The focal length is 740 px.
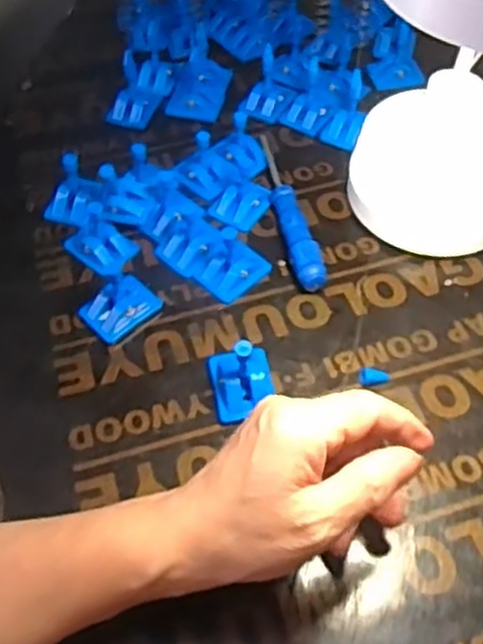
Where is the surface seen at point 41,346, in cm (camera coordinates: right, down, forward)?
(-12.6, 1.4, 46.9)

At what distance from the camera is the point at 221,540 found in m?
0.334

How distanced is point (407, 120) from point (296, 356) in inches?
8.29

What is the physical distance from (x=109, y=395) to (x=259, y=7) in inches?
15.98

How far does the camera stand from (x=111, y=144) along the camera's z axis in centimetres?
58.8

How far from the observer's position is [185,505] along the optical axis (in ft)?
1.147

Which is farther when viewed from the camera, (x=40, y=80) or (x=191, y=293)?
(x=40, y=80)

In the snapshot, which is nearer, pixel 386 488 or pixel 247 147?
pixel 386 488

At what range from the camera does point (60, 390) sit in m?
0.453

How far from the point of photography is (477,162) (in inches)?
20.73

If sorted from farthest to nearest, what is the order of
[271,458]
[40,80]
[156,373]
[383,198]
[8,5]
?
[8,5] > [40,80] > [383,198] > [156,373] > [271,458]

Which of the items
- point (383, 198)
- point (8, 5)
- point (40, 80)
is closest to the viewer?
point (383, 198)

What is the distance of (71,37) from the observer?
661 millimetres

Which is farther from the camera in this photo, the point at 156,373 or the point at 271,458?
the point at 156,373

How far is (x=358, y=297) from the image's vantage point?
19.41 inches

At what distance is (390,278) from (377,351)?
5.9cm

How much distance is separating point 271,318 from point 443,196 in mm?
154

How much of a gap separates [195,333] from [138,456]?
0.087 metres

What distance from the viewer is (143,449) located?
431 mm

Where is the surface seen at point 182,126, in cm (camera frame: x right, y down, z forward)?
(-4.8, -15.8, 58.8)

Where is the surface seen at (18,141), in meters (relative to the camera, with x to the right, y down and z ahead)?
(-0.186, -0.150, 0.600)

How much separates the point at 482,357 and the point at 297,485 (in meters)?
0.187

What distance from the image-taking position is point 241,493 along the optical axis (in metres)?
0.333
